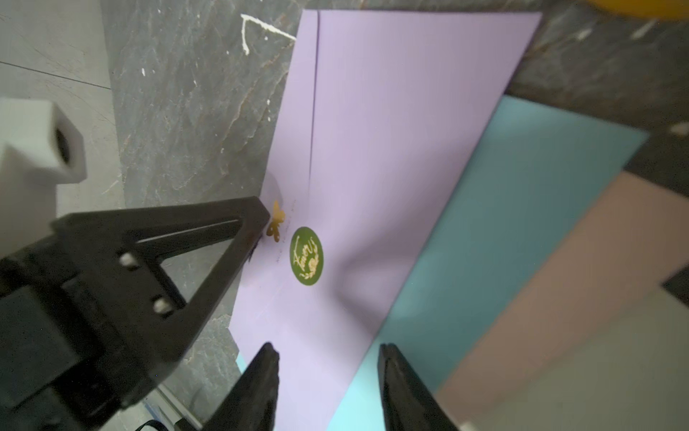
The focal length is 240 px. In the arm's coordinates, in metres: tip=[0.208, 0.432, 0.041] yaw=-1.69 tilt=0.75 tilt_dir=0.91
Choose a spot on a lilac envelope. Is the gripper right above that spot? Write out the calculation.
Lilac envelope: pixel (391, 130)
Going straight down, the gripper lands at: (370, 322)
Error right in the image ≈ 0.008 m
Error up in the image ≈ 0.084 m
Image right, in the arm's axes = (cos(yaw), sin(yaw)) = (cos(-1.69), sin(-1.69)) = (-0.119, -0.993)
Image up, in the arm's axes = (-sin(yaw), cos(yaw)) = (0.993, -0.119)
Move = error right · image right + error up · image up = 0.008 · (-0.119, -0.993) + 0.084 · (0.993, -0.119) = (0.082, -0.018) m
Goal = tip + move = (0.208, 0.432) + (0.082, -0.018) = (0.290, 0.414) m
Distance to move = √(0.082² + (-0.018)²) = 0.084 m
Lined up (within 0.02 m)? 0.084 ≥ 0.02, so no
